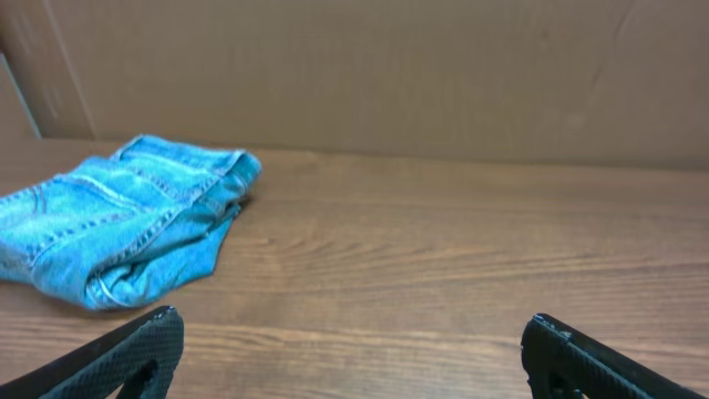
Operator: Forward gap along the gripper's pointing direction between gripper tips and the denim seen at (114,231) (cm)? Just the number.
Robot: 19.6
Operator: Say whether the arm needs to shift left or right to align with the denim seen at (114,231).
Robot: left
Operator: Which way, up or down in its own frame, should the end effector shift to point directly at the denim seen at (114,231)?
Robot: down
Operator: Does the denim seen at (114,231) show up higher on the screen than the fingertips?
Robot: yes
